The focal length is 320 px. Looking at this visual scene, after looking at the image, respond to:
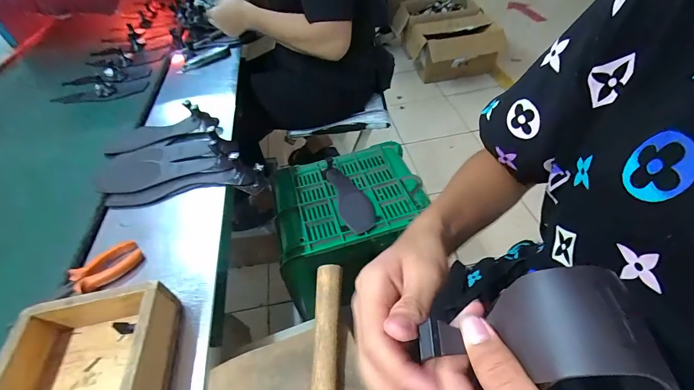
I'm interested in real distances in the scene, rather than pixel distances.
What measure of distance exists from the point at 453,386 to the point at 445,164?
1593 mm

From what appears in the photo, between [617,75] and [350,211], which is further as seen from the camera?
[350,211]

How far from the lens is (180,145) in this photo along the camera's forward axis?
0.624 m

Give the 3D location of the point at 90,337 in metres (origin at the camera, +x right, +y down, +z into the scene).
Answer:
(-0.304, 0.169, 0.378)

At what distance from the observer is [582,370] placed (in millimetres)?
132

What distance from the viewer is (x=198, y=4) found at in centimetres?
97.9

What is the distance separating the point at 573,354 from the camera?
0.137 metres

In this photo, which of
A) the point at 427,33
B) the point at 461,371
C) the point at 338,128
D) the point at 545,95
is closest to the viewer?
the point at 461,371

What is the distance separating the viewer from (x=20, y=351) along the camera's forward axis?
0.338 m

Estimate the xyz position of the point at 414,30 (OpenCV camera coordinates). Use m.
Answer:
(0.466, -1.135, 2.206)

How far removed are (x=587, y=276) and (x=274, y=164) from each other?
1335 mm

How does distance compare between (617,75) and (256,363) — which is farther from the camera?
(256,363)

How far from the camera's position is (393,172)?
34.01 inches

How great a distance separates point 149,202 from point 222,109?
2.102 ft

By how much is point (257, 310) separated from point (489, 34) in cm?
208.5

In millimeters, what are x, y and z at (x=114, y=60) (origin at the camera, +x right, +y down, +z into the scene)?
(-711, -410, 976)

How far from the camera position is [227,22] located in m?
0.791

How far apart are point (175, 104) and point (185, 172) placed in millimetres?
356

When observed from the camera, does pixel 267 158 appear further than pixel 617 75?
Yes

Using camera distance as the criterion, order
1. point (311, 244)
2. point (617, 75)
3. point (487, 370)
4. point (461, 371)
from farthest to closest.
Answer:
1. point (311, 244)
2. point (617, 75)
3. point (461, 371)
4. point (487, 370)

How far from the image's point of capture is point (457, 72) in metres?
2.096

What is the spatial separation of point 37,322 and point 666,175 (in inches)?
22.58

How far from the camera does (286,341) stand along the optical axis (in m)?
0.345
